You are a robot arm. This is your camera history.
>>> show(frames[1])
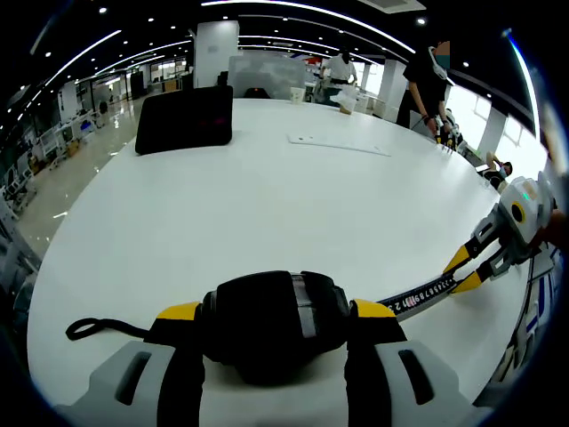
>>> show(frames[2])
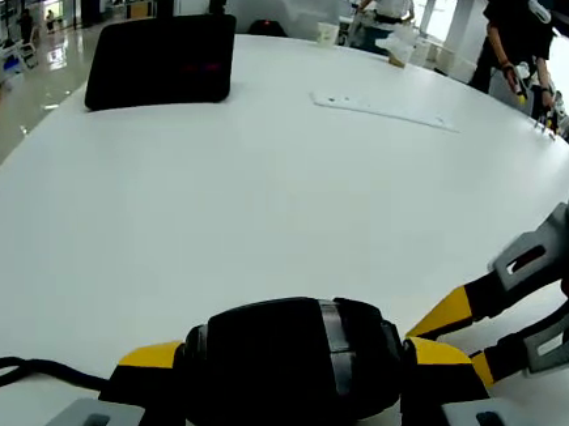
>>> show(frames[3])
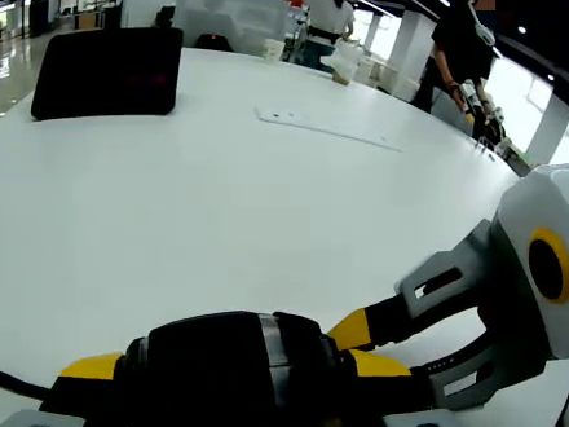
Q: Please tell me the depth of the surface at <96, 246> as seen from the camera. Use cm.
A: 17.2 centimetres
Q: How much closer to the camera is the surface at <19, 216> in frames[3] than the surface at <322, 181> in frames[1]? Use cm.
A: 14.7 centimetres
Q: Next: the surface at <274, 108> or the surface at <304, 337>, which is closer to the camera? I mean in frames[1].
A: the surface at <304, 337>
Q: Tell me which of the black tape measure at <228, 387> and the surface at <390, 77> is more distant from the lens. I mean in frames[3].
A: the surface at <390, 77>
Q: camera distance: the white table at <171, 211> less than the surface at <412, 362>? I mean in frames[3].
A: no
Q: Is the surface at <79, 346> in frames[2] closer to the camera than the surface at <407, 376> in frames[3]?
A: no
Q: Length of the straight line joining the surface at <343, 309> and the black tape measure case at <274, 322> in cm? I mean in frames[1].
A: 3.7 centimetres
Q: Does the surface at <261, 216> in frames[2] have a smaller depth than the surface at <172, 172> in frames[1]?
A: yes
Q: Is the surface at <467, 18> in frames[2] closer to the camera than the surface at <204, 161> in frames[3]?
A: no
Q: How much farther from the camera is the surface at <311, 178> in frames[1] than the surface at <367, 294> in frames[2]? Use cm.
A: 12.3 centimetres
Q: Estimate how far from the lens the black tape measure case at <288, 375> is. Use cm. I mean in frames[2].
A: 6.5 centimetres
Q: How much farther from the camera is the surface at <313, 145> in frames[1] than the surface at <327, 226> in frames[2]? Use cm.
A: 19.6 centimetres
